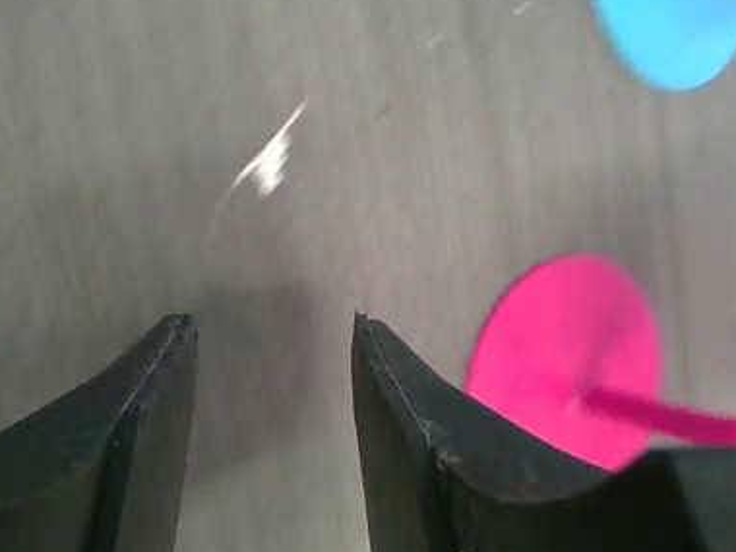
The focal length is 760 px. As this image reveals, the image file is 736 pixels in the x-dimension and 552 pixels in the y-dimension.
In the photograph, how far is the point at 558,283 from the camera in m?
0.207

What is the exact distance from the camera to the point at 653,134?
22.6 centimetres

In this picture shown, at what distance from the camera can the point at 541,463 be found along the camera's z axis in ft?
0.264

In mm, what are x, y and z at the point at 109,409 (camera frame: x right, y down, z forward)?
(-32, 17, 93)

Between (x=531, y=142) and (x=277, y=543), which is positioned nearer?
(x=277, y=543)

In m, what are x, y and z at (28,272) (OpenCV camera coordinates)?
(-0.062, -0.001, 0.132)

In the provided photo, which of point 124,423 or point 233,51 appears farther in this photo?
point 233,51

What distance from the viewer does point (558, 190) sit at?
0.206 m

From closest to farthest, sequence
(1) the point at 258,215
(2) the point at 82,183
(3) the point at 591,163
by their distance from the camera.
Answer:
(2) the point at 82,183 → (1) the point at 258,215 → (3) the point at 591,163

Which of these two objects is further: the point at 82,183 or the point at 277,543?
the point at 277,543

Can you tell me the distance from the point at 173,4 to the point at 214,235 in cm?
4.6

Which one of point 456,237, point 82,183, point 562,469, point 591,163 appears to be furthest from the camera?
point 591,163

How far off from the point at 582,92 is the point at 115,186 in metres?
0.129

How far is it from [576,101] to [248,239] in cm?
10.2

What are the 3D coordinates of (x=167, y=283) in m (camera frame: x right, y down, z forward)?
(-0.040, 0.002, 0.147)

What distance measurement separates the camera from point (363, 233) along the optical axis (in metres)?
0.173

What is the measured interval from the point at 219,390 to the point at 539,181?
10.0cm

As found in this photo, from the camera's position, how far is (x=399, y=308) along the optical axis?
18.0 cm

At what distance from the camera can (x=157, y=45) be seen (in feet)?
0.464

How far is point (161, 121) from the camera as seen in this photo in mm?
143

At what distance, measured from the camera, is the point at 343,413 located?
0.573 feet

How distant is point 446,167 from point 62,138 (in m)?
0.090

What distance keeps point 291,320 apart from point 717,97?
15.9cm
